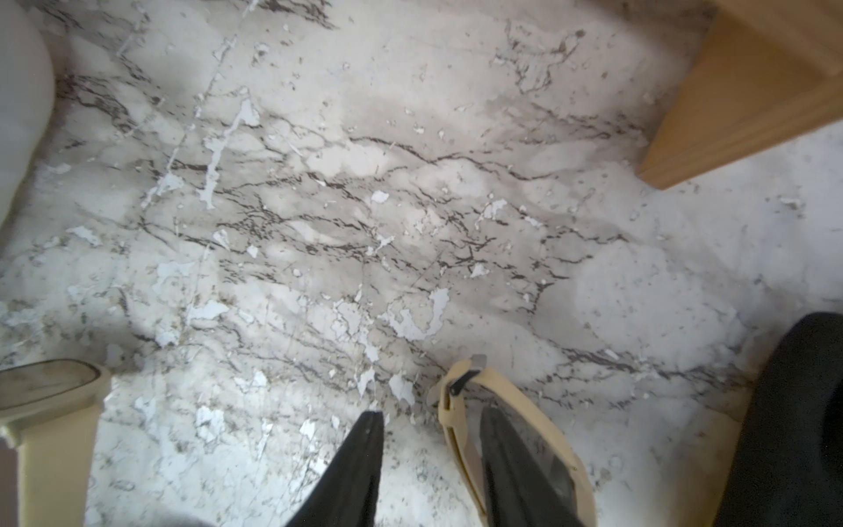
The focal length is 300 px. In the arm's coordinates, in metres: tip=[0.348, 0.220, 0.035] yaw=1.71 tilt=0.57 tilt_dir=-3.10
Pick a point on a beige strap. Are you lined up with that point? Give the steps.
Beige strap: at (490, 379)
Spot straight below the gripper: (420, 402)
Offset right in the image ≈ 0.027 m
Offset up in the image ≈ 0.010 m
Image right, in the arm's axes = (cos(yaw), sin(yaw)) = (cos(1.71), sin(1.71)) = (-0.139, 0.990)
Image up, in the arm's axes = (-sin(yaw), cos(yaw)) = (-0.990, -0.139)
Move = offset right × image right + offset up × image up = 0.027 × (-0.139, 0.990) + 0.010 × (-0.990, -0.139) = (-0.014, 0.025) m
New position = tip + move = (0.348, 0.220) + (-0.014, 0.025) = (0.334, 0.245) m
Length of the move = √((-0.014)² + 0.025²) = 0.029 m
Lined up (within 0.02 m)? 0.029 ≥ 0.02, so no
